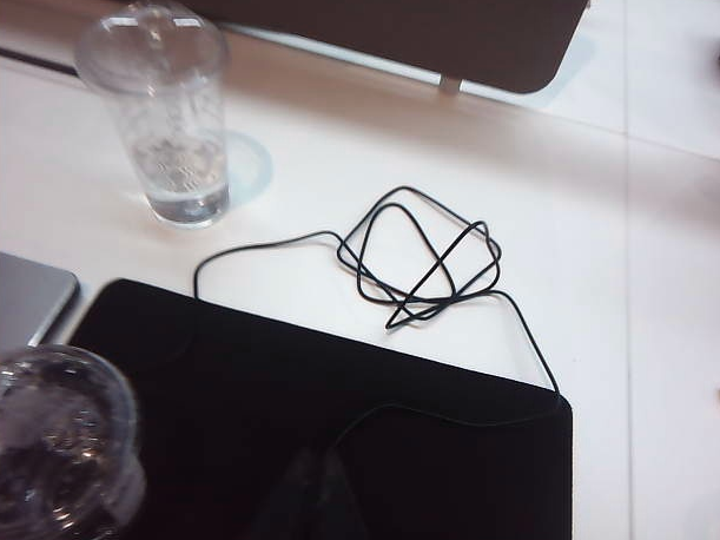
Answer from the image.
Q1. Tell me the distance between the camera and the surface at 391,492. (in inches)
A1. About 13.5in.

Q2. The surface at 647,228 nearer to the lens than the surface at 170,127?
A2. no

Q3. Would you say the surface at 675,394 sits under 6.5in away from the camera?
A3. no

